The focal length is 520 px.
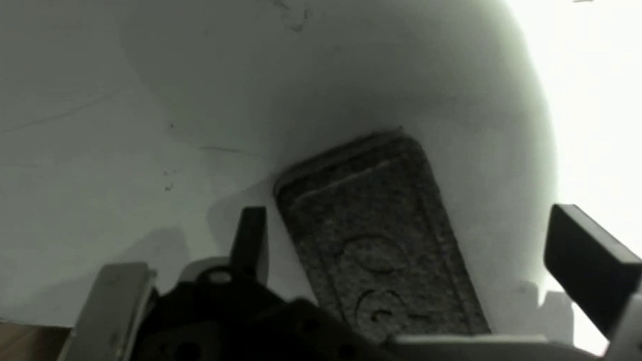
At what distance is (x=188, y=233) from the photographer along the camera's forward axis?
191mm

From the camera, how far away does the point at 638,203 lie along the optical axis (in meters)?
0.190

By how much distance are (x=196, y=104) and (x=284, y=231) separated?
57 mm

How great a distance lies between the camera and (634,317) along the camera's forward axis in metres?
0.095

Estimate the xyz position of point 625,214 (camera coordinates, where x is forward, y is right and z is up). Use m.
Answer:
(0.190, 0.112, -0.012)

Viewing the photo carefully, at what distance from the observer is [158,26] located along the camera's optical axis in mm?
187

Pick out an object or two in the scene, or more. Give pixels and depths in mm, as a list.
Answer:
- flat white panel (93, 129): 189 mm

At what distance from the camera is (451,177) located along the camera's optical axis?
0.190 m

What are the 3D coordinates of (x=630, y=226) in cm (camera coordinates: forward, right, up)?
(19.1, 11.3, -1.7)

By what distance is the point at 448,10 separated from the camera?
186mm

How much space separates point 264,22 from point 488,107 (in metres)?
0.087

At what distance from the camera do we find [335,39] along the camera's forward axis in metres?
0.187

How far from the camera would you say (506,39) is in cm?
18.7

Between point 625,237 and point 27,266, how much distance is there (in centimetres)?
22.1

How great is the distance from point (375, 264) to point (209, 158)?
0.234 feet
